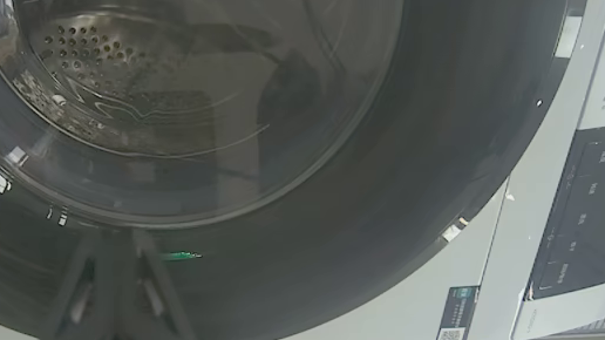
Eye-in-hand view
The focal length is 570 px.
In terms of distance to the camera, between point (511, 229) and point (550, 17) the larger belongs to point (511, 229).
Weighing point (556, 281) against point (231, 313) for camera distance, the nearer is point (231, 313).
The depth of point (115, 140) is 39.1 cm.
Seen from the camera, point (114, 172) lies at a depth of 39.6 cm.
